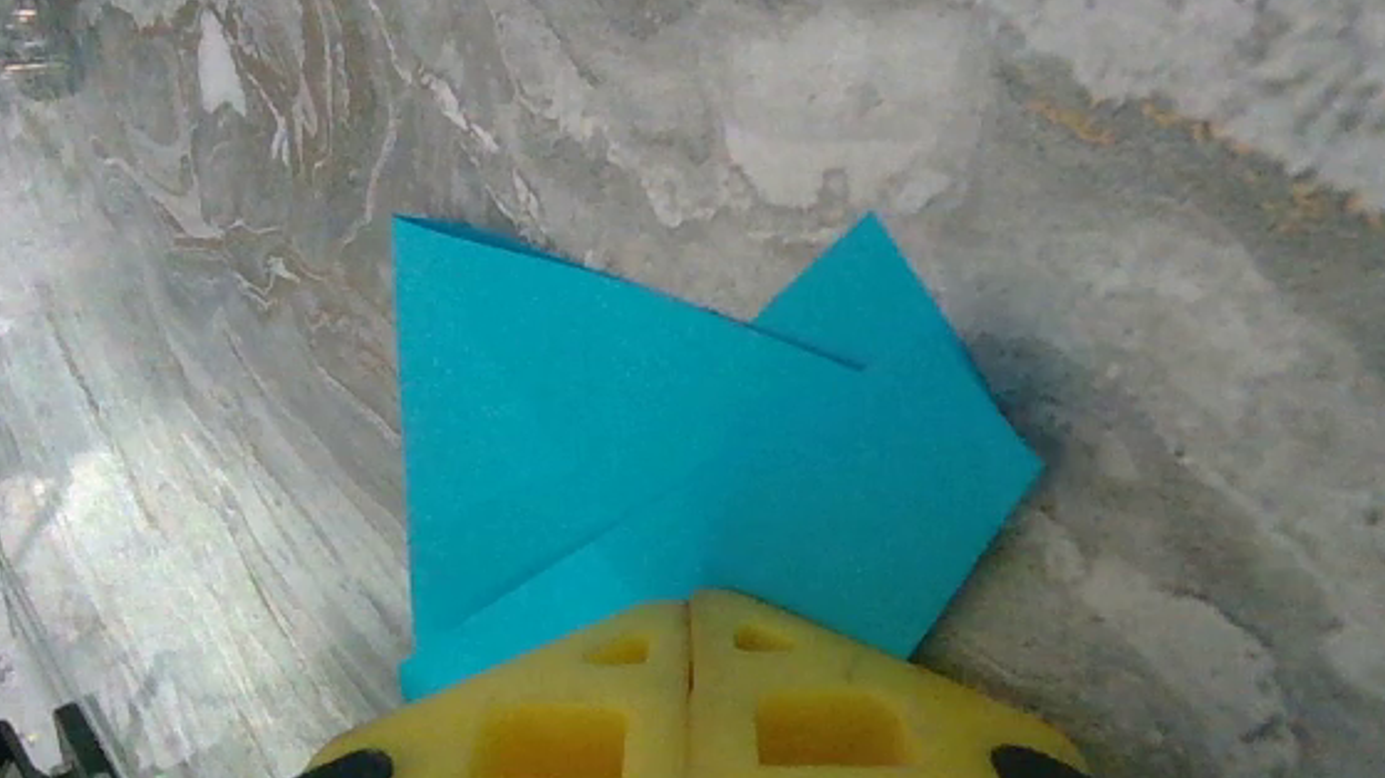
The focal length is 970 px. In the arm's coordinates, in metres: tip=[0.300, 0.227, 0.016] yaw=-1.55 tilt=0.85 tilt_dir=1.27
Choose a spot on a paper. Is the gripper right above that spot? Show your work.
Paper: at (620, 444)
Where the gripper would land: (717, 631)
Gap right in the picture ≈ -0.012 m
Gap up in the picture ≈ 0.017 m
Picture right, in the arm's axes = (cos(yaw), sin(yaw)) = (cos(-1.55), sin(-1.55)) = (0.021, -1.000)
Picture up, in the arm's axes = (-sin(yaw), cos(yaw)) = (1.000, 0.021)
Move = gap right · picture right + gap up · picture up = -0.012 · (0.021, -1.000) + 0.017 · (1.000, 0.021) = (0.017, 0.012) m
Target = tip + move = (0.300, 0.227) + (0.017, 0.012) = (0.317, 0.239) m
Length of the move = √(0.017² + 0.012²) = 0.021 m
Lined up (within 0.02 m)? 0.021 ≥ 0.02, so no
